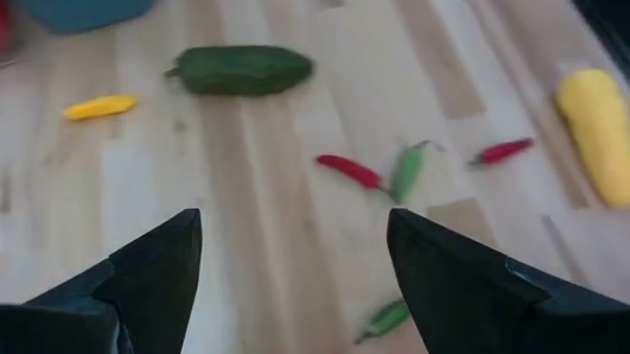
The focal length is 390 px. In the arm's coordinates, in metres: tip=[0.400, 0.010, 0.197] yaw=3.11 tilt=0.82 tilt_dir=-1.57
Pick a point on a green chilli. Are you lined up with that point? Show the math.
Green chilli: pixel (392, 316)
Where the gripper would land, going straight down: (282, 309)
Error right in the picture ≈ 0.078 m
Error up in the picture ≈ -0.006 m
Picture right, in the arm's axes = (cos(yaw), sin(yaw)) = (cos(3.11), sin(3.11)) = (-1.000, 0.032)
Picture up, in the arm's axes = (-sin(yaw), cos(yaw)) = (-0.032, -1.000)
Move = error right × picture right + error up × picture up = 0.078 × (-1.000, 0.032) + (-0.006) × (-0.032, -1.000) = (-0.078, 0.008) m
Goal = tip + move = (0.400, 0.010) + (-0.078, 0.008) = (0.322, 0.018) m
Length of the move = √((-0.078)² + 0.008²) = 0.078 m
Lined up (within 0.02 m)? 0.078 ≥ 0.02, so no
